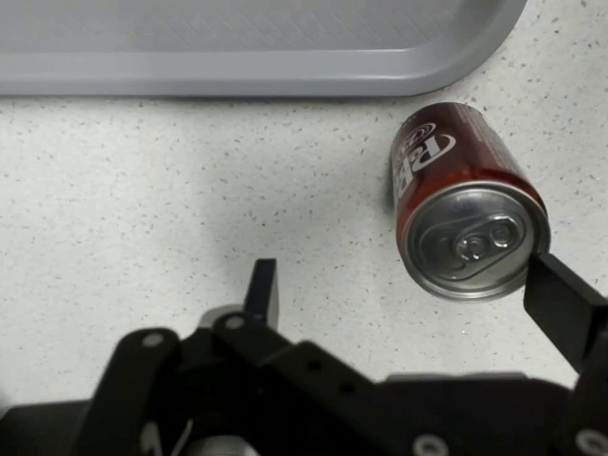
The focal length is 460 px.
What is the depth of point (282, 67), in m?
0.24
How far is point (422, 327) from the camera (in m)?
0.33
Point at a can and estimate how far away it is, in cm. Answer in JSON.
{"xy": [472, 227], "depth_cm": 16.5}
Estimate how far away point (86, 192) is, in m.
0.31
